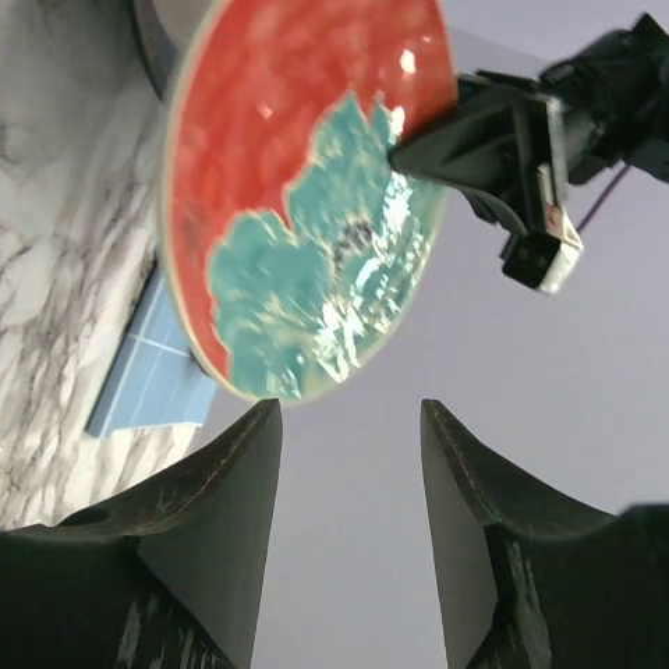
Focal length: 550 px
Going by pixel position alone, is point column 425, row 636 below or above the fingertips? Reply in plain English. Point column 425, row 636 appears below the fingertips in the photo.
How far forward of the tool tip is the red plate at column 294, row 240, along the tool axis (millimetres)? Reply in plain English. Ignoring sideways offset, the red plate is ahead of the fingertips along the tool axis by 122 millimetres.
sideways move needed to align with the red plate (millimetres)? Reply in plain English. The horizontal offset in the image from the tool tip to the red plate is 30 millimetres left.
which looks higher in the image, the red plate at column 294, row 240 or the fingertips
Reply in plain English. The red plate at column 294, row 240 is higher in the image.
